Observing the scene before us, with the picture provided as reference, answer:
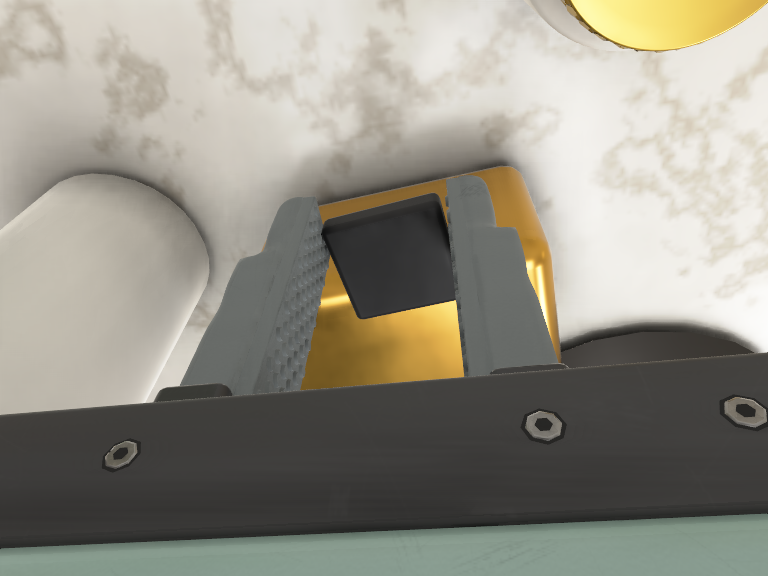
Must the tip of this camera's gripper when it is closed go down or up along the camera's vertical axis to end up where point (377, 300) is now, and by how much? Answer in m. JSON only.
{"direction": "down", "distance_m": 0.024}

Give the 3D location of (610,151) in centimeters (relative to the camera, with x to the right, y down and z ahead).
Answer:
(13.3, -8.0, 31.3)

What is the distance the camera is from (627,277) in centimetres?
36.5

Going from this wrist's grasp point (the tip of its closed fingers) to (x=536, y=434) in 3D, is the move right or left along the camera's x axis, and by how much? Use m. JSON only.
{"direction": "right", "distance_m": 0.016}

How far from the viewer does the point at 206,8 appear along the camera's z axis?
27.7 centimetres

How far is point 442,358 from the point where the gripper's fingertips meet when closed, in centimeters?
14.5

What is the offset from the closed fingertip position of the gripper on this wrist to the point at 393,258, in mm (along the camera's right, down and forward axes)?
(2, 12, -1)

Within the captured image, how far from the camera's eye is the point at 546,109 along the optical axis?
30.0cm

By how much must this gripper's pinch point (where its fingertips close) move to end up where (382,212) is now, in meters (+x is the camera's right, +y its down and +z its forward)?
(-0.001, -0.001, -0.007)

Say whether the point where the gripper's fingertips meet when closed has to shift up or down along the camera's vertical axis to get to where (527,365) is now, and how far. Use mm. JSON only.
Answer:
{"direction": "down", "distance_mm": 32}

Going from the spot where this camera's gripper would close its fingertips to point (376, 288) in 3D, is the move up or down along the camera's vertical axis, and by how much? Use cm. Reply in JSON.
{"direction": "down", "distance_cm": 2.0}

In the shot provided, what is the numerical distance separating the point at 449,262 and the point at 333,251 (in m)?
0.033

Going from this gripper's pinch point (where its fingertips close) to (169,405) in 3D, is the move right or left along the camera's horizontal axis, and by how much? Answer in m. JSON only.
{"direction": "left", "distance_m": 0.029}

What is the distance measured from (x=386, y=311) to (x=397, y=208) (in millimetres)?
34

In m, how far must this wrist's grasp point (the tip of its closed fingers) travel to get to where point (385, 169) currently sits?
0.182

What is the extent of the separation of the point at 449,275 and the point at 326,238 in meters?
0.037

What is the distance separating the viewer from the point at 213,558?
52 mm

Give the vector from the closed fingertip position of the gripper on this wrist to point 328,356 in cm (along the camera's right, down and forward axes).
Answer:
(-3.0, 5.6, 13.2)

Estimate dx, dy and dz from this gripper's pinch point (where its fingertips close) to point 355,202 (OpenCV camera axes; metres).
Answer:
(-0.018, -0.032, 0.171)

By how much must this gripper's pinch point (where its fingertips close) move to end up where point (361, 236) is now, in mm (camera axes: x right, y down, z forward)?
(-7, 6, -5)
